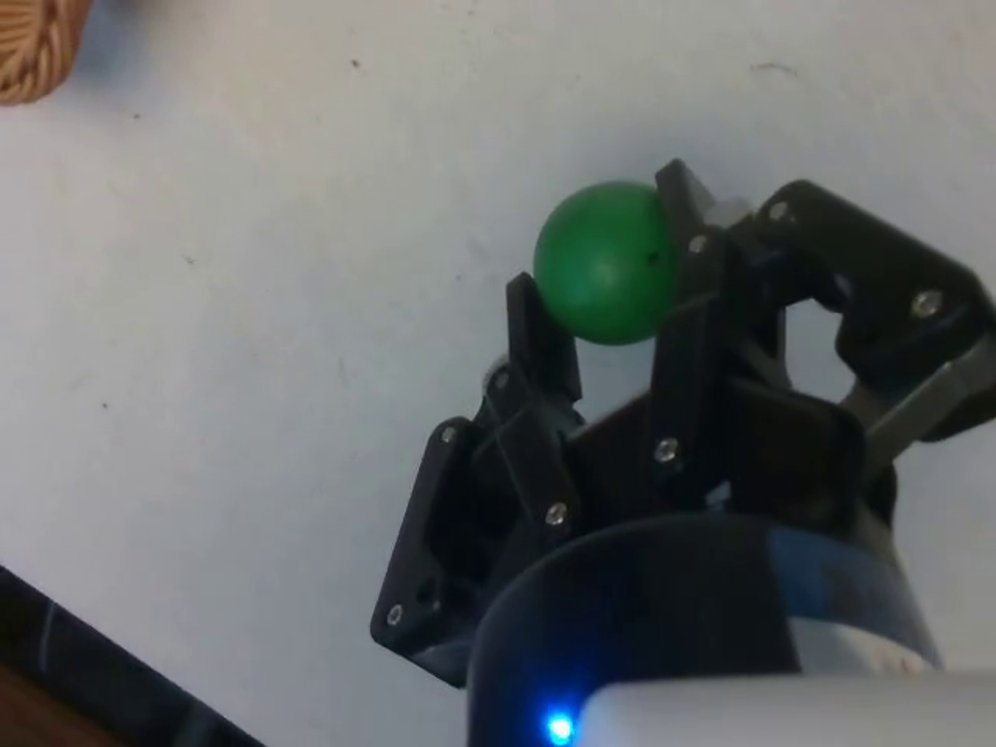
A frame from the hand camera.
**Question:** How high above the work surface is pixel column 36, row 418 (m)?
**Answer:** About 0.000 m

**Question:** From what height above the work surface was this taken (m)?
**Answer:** About 0.331 m

